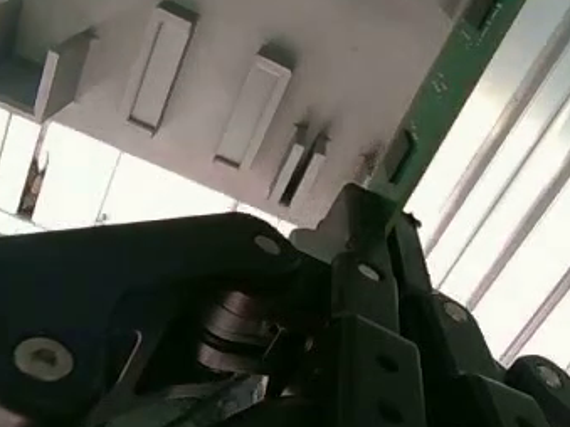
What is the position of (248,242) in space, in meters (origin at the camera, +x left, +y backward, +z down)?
(0.006, -0.114, 0.005)

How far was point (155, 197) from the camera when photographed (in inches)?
13.79

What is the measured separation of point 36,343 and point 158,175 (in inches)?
10.73

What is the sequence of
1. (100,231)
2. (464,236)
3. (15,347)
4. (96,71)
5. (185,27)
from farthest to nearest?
(464,236)
(96,71)
(185,27)
(100,231)
(15,347)

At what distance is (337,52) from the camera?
0.303m

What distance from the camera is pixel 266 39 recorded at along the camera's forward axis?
0.994ft

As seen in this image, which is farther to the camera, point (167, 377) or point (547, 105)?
point (547, 105)

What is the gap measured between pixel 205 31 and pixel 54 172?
0.367 ft

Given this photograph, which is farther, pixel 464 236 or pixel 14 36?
pixel 464 236

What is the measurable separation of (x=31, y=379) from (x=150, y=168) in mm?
277

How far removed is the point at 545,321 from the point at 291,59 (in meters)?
0.202

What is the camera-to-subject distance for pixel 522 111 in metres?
0.314

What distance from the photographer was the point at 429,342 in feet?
0.392

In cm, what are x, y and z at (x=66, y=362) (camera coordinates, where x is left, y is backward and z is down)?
(2.5, -7.6, 1.7)

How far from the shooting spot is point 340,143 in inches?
12.59

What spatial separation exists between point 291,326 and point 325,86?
0.209 m

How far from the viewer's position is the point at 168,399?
4.12 inches

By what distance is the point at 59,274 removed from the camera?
8.8 cm

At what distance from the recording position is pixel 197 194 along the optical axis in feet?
1.141

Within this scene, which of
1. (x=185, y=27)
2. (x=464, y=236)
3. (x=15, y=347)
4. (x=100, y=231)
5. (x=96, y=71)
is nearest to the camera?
(x=15, y=347)

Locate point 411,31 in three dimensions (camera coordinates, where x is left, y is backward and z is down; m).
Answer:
(-0.056, -0.296, -0.080)

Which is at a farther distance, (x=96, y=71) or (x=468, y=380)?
(x=96, y=71)
